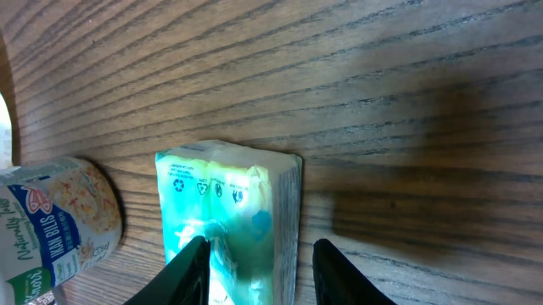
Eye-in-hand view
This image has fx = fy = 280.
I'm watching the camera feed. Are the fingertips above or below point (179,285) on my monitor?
above
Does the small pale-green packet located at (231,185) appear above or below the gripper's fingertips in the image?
above
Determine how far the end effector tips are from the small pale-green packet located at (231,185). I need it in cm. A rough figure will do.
3 centimeters
